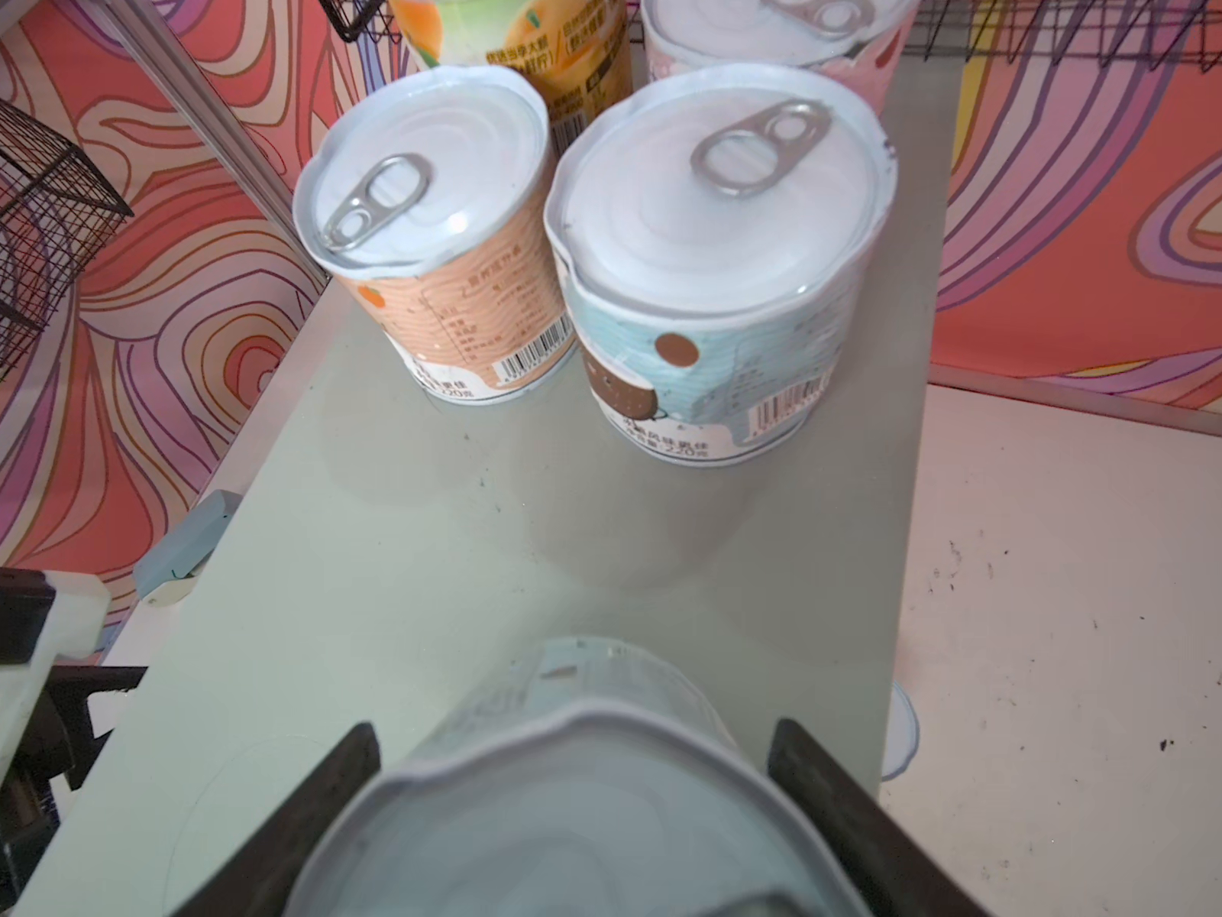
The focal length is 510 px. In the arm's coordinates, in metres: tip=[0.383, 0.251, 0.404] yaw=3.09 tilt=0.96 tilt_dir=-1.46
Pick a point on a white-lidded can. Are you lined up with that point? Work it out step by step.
White-lidded can: pixel (424, 183)
Spot straight below the gripper: (596, 746)
Error right in the image: about -0.032 m
Error up in the image: about 0.127 m
Image right, in the arm's axes = (cos(yaw), sin(yaw)) = (cos(3.09), sin(3.09)) = (-0.999, 0.052)
Image up, in the arm's axes = (-sin(yaw), cos(yaw)) = (-0.052, -0.999)
Move = error right * image right + error up * image up = -0.032 * (-0.999, 0.052) + 0.127 * (-0.052, -0.999) = (0.025, -0.129) m
Goal = tip + move = (0.383, 0.251) + (0.025, -0.129) = (0.408, 0.122) m
Length of the move = sqrt(0.025^2 + (-0.129)^2) = 0.131 m
Lined up (within 0.02 m)? 0.131 >= 0.02, so no
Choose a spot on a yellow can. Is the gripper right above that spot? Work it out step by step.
Yellow can: pixel (561, 40)
Spot straight below the gripper: (596, 746)
Error right in the image: about 0.007 m (measured in the arm's xy plane; from this camera angle, the point appears left of the landing spot)
Error up in the image: about 0.174 m
Image right, in the arm's axes = (cos(yaw), sin(yaw)) = (cos(3.09), sin(3.09)) = (-0.999, 0.052)
Image up, in the arm's axes = (-sin(yaw), cos(yaw)) = (-0.052, -0.999)
Move = error right * image right + error up * image up = 0.007 * (-0.999, 0.052) + 0.174 * (-0.052, -0.999) = (-0.016, -0.173) m
Goal = tip + move = (0.383, 0.251) + (-0.016, -0.173) = (0.367, 0.078) m
Length of the move = sqrt((-0.016)^2 + (-0.173)^2) = 0.174 m
Lined up (within 0.02 m)? 0.174 >= 0.02, so no
